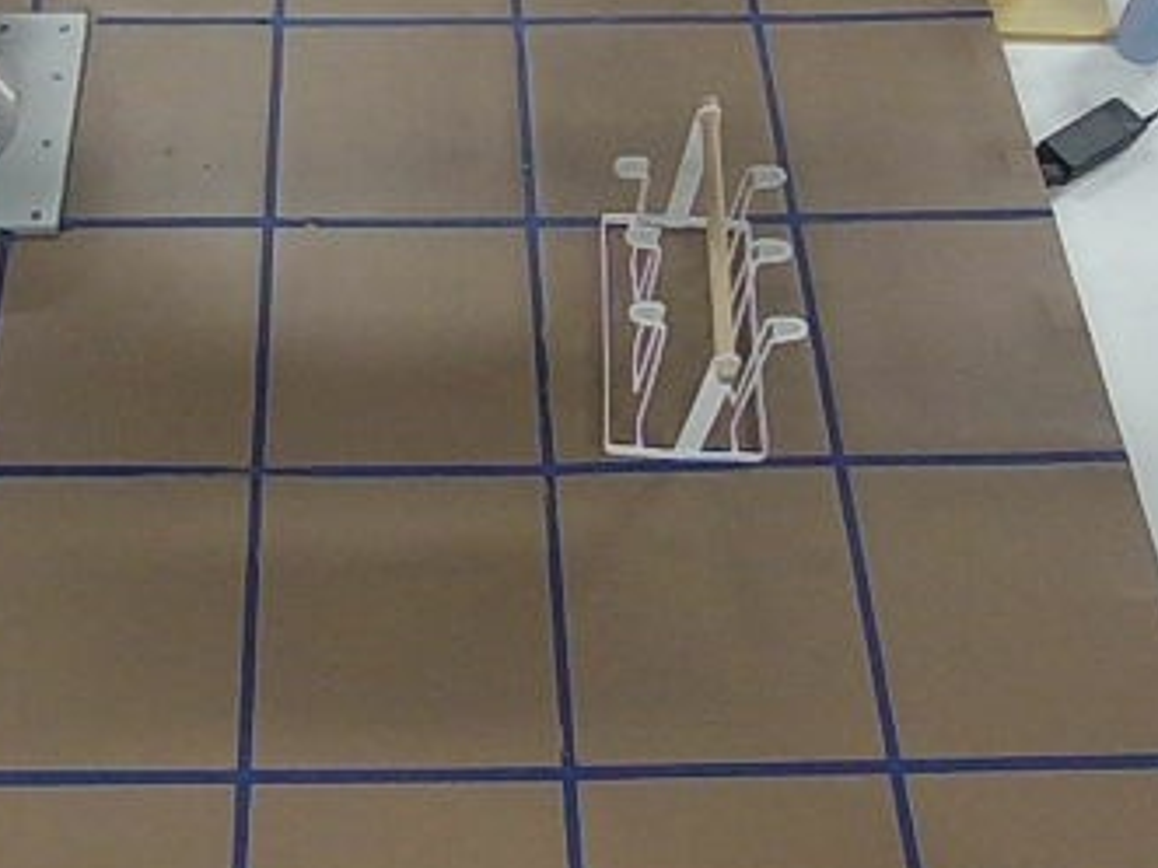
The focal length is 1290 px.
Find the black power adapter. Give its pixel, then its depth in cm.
(1110, 124), 129.8 cm
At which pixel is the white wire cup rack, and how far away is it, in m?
(687, 341), 1.109 m
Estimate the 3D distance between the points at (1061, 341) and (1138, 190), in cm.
27.3
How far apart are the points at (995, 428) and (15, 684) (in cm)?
81.2
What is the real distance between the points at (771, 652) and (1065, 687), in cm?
21.8
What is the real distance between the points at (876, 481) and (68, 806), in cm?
67.5
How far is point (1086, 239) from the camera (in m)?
1.25
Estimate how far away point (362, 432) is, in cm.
107.8
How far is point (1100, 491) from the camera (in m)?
1.05
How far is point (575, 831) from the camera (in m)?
0.93
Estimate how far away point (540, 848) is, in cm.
91.9
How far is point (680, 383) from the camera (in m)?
1.09
